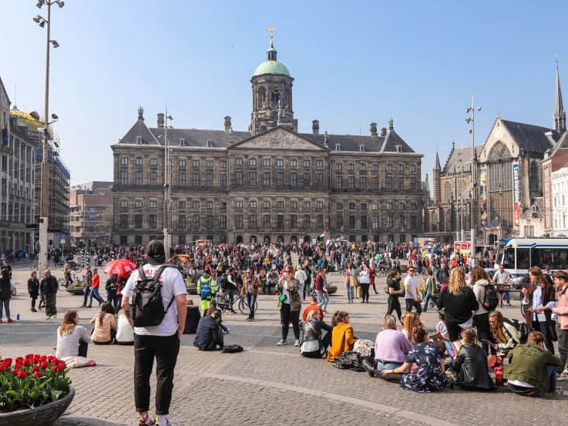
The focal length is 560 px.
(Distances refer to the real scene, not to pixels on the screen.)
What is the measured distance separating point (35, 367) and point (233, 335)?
8616 millimetres

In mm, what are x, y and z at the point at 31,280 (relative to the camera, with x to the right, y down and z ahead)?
(-8865, 2355, 19629)

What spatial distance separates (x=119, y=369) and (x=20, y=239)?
224 ft

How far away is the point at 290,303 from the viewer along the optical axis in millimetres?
13169

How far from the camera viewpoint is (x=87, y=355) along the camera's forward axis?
10.7 m

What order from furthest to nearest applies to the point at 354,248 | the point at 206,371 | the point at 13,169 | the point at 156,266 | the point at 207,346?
the point at 13,169 > the point at 354,248 > the point at 207,346 > the point at 206,371 > the point at 156,266

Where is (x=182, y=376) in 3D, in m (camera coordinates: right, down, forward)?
(-1.67, 2.68, 9.16)

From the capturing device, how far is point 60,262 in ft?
168

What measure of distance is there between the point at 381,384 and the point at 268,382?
1.80 metres

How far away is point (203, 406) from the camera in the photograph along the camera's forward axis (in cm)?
737

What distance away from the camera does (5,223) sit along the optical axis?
203ft

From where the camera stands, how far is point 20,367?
229 inches

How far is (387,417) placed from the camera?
7032mm

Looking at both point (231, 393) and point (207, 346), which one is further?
point (207, 346)

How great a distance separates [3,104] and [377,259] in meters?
46.2

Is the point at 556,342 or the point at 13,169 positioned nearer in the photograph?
the point at 556,342

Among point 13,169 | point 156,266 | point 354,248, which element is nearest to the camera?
point 156,266

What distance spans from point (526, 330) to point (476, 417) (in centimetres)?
416

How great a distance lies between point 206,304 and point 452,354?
9.18 metres

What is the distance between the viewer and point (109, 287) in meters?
17.7

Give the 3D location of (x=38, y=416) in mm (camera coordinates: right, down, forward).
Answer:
(-2441, 2027, 5563)

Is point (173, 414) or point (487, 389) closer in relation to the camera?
point (173, 414)

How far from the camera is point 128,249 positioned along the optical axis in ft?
235
